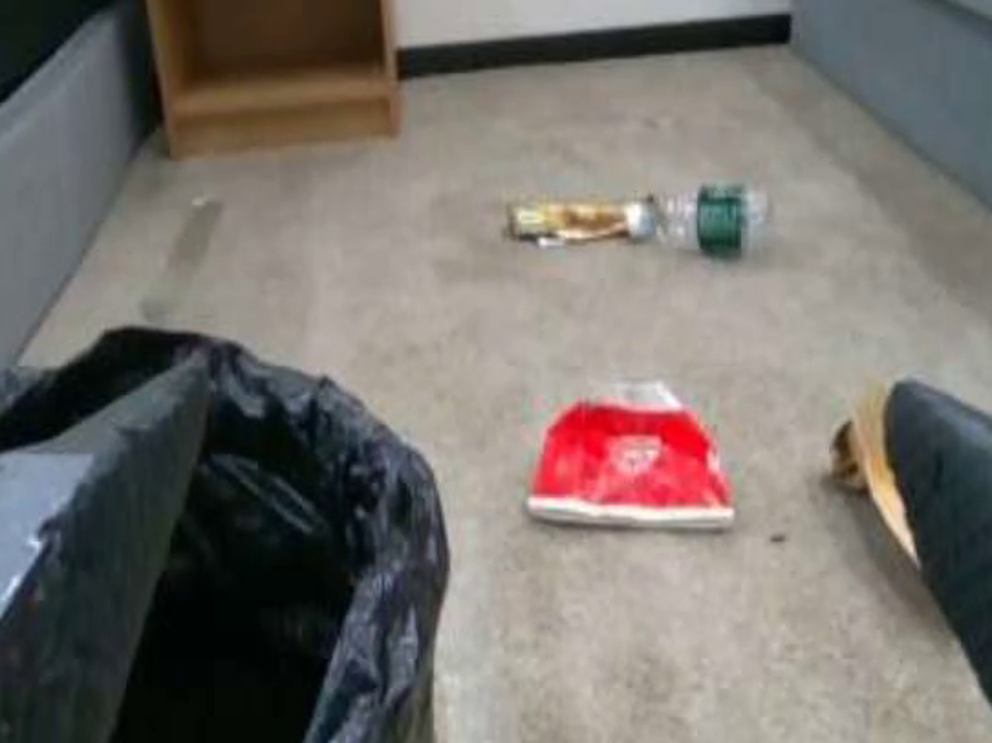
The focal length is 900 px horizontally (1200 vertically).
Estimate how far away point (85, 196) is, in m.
1.259
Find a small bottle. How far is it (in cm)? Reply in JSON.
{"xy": [718, 220], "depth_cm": 110.2}
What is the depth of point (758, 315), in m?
1.012
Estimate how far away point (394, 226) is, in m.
1.254
